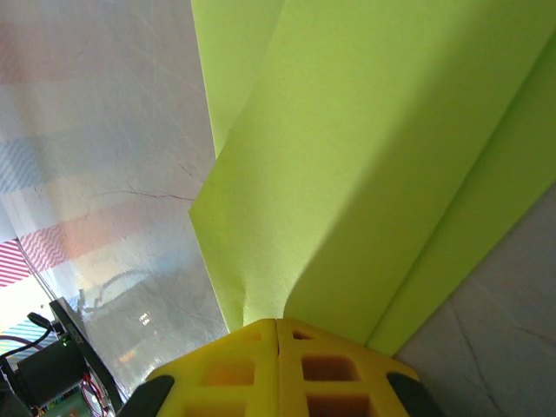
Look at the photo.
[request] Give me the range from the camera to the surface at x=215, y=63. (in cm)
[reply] About 7.5 cm
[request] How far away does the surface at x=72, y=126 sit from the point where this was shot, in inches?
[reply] About 6.3 in
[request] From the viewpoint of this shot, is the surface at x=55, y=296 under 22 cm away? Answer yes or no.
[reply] No
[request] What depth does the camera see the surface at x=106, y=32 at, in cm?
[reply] About 10.4 cm
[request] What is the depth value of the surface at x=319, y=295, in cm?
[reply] About 7.8 cm
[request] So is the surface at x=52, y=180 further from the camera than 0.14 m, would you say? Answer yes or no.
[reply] Yes
